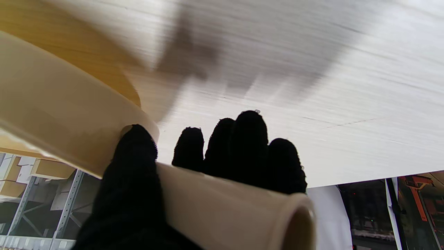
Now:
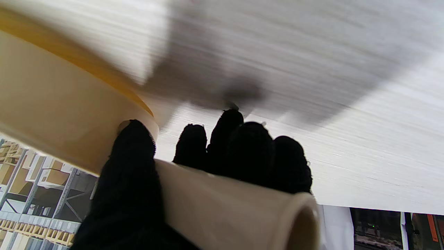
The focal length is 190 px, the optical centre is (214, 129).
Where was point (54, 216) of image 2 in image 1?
[9, 233]
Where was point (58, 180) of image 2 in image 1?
[13, 192]
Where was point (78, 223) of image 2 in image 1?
[38, 238]
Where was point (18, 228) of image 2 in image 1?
out of view
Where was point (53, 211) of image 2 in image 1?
[8, 227]
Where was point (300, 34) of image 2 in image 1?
out of view
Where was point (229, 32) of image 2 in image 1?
out of view
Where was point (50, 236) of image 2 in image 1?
out of view
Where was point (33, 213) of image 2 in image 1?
out of view
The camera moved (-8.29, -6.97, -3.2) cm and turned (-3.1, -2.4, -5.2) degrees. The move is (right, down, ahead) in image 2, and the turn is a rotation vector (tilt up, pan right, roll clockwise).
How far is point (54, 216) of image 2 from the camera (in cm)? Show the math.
In image 1: (9, 233)
Lens distortion: too large to triangulate
Estimated depth ≈ 64.4 cm
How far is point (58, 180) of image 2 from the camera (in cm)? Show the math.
In image 1: (13, 192)
Lens distortion: too large to triangulate
Estimated depth ≈ 66.8 cm
